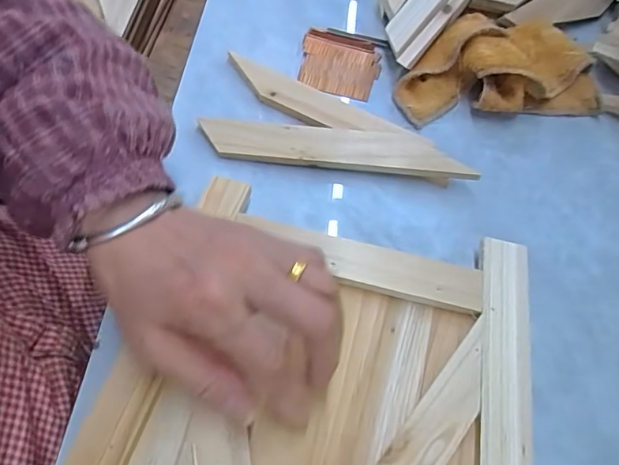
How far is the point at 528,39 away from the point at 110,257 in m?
0.36

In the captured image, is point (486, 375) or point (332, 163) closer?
point (486, 375)

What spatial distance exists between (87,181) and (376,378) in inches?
7.12

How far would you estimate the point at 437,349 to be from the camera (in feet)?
0.94

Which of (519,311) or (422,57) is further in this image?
(422,57)

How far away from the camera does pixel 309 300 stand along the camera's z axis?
22.7 cm

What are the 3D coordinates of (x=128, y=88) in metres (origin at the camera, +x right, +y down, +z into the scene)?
(-0.095, -0.075, 0.262)

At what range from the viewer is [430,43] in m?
0.40

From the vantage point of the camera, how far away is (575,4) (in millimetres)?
449

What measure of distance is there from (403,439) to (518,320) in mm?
101

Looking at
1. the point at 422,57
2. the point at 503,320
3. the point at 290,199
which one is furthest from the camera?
the point at 422,57

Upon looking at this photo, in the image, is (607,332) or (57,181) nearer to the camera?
(57,181)

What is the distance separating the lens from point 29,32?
21.9 centimetres

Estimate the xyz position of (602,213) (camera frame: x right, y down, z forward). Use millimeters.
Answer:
(208, -13, 356)

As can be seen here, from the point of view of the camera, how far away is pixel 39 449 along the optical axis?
0.886 ft

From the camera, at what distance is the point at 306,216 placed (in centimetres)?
34.6

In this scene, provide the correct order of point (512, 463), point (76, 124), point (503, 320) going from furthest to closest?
1. point (503, 320)
2. point (512, 463)
3. point (76, 124)

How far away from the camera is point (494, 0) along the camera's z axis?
42.2cm

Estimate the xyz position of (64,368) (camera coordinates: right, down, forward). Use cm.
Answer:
(-14.5, 8.0, 29.6)

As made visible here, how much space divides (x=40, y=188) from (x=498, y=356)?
0.818ft

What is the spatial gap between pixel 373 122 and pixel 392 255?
0.370 feet

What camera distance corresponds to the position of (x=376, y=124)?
370mm
